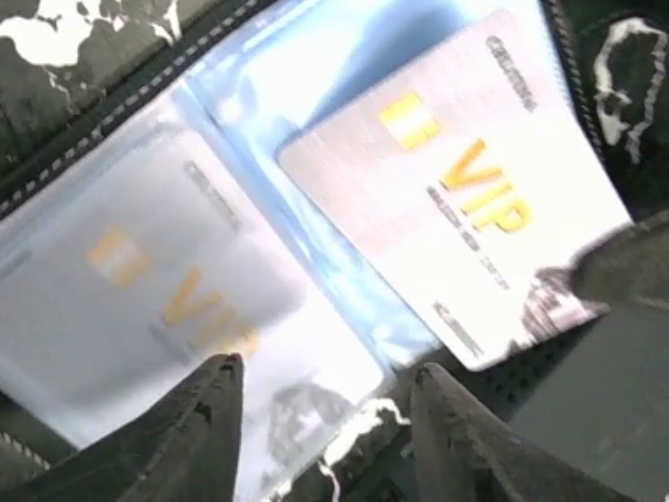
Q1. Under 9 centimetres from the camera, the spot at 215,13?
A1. Nope.

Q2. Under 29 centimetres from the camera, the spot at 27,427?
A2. Yep.

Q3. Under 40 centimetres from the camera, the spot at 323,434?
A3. Yep.

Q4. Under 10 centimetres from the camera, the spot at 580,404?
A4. Nope.

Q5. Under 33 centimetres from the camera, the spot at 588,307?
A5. Yep.

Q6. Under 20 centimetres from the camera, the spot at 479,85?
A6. Yep.

